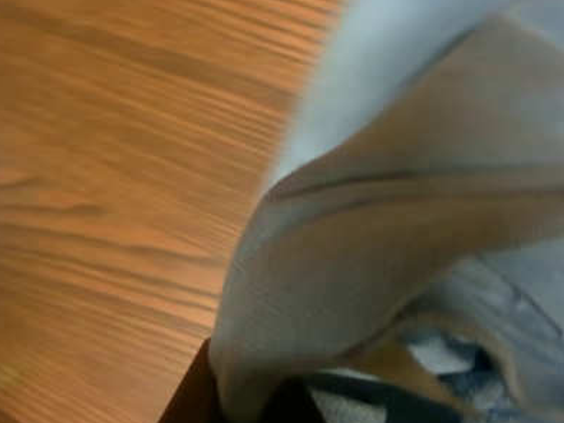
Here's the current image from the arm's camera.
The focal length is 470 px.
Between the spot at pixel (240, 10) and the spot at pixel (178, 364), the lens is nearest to the spot at pixel (240, 10).
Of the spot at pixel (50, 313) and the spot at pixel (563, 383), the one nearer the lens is the spot at pixel (563, 383).
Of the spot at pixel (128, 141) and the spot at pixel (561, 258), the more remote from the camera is the spot at pixel (128, 141).
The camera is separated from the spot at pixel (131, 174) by twenty-four centimetres.
